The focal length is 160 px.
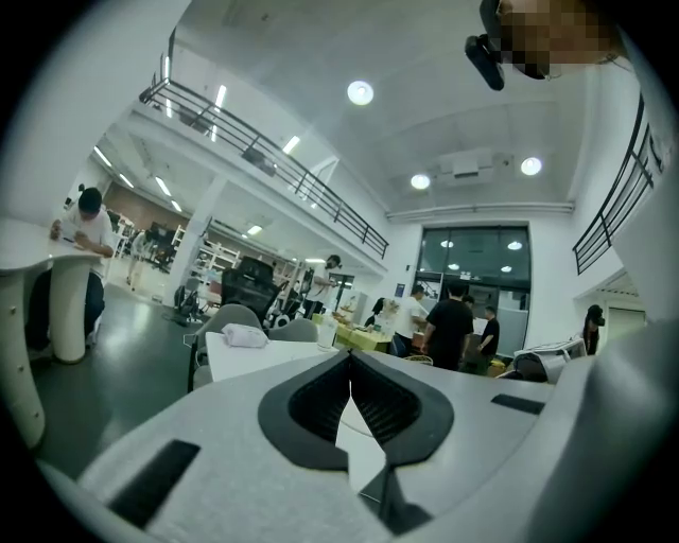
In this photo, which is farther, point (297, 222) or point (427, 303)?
point (427, 303)

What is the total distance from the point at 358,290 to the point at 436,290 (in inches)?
119.59

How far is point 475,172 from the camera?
307.4 centimetres

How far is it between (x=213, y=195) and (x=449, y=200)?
6901 mm

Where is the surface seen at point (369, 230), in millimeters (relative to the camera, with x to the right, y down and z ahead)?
(941, -1525, 5747)

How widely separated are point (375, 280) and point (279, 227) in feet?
13.167

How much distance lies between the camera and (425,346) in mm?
1785

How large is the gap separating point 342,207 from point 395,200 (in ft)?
9.515

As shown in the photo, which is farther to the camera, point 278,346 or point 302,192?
point 302,192

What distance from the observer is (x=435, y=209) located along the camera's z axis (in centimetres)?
506.6

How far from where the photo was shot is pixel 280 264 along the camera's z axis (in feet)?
11.605

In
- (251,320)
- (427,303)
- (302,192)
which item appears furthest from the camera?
(427,303)

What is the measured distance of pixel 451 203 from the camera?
5047 millimetres

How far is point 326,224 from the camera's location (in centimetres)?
396.6

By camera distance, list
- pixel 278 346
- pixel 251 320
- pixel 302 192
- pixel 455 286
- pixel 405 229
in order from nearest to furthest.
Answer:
pixel 278 346 < pixel 251 320 < pixel 455 286 < pixel 302 192 < pixel 405 229

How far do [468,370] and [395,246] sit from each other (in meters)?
4.947

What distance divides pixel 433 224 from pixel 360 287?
12.521 feet

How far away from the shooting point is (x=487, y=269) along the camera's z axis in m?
4.086

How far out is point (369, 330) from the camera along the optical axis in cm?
204.6

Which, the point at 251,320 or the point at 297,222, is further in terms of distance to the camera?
the point at 297,222

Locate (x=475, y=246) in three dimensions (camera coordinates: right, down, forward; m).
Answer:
(4.451, -0.869, 4.522)

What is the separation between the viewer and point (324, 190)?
422.3cm

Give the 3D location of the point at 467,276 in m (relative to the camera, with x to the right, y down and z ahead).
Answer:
(3.975, 0.131, 4.459)
